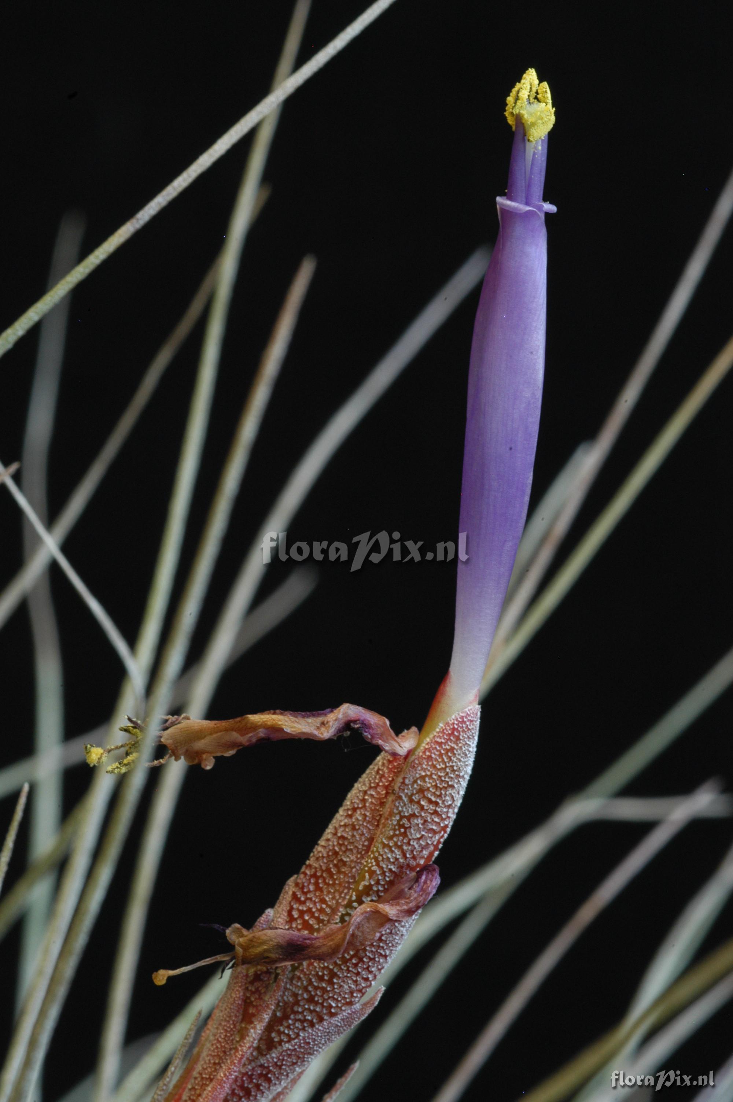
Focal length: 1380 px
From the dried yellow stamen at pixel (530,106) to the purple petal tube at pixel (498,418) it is 2 cm.
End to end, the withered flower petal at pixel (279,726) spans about 2 cm.
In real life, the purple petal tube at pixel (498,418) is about 4 cm long.
